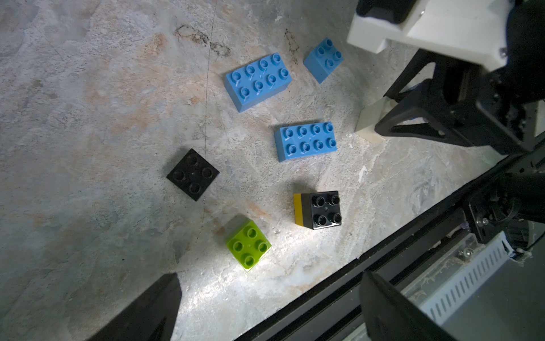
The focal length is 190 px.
Measured across, the flat plate seen at (193, 174) comes to 3 centimeters.
The depth of the small brick seen at (249, 246) is 17 centimeters.
Checking the square brick seen at (323, 60) against the flat plate seen at (193, 174), the one with less depth is the flat plate.
